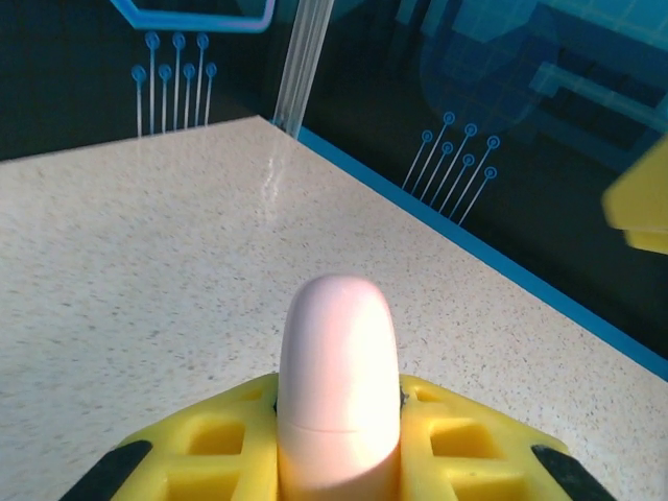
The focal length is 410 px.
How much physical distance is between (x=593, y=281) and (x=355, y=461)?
596 mm

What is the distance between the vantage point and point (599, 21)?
450 millimetres

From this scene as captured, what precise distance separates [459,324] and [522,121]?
11.26 inches

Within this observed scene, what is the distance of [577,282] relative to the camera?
56.1 centimetres

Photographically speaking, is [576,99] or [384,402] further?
[576,99]

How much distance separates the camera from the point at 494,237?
0.61 m

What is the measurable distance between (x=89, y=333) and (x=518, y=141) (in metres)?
0.54

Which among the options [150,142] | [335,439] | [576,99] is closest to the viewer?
[335,439]

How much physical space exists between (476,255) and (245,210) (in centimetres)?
33.0

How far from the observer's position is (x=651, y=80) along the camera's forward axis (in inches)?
17.38

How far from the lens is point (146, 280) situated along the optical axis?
37.1cm

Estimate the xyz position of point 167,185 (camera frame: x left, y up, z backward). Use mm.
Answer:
(200, 78, -486)

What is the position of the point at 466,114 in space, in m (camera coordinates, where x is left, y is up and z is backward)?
(-0.187, 0.192, -0.572)

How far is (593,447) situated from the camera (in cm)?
37.4

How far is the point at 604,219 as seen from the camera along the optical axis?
0.51 metres

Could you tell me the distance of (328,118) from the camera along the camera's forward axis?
71.6 centimetres

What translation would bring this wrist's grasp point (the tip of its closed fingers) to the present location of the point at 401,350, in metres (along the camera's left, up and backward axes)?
(-0.064, -0.063, -0.303)

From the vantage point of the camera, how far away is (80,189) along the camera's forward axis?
437mm

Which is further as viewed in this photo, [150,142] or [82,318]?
[150,142]

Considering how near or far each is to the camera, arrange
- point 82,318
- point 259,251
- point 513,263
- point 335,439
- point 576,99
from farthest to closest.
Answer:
1. point 513,263
2. point 576,99
3. point 259,251
4. point 82,318
5. point 335,439

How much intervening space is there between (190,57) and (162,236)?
274mm

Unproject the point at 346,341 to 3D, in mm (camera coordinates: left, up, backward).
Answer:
(-2, -15, -68)

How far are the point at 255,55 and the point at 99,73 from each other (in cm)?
24.2

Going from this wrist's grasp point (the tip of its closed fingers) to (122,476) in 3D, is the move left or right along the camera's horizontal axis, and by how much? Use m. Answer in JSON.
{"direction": "left", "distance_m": 0.032}

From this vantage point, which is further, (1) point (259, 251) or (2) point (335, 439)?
(1) point (259, 251)

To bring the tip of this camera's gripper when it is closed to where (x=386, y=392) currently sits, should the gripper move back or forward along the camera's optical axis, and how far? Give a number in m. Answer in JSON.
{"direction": "back", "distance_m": 0.025}

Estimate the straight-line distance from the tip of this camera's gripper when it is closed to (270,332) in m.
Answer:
0.28
